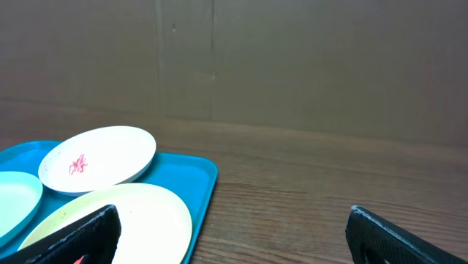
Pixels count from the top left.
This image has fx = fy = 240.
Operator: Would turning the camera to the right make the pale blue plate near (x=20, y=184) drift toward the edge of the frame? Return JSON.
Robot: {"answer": "yes"}
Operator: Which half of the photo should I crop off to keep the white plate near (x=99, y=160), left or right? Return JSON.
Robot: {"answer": "right"}
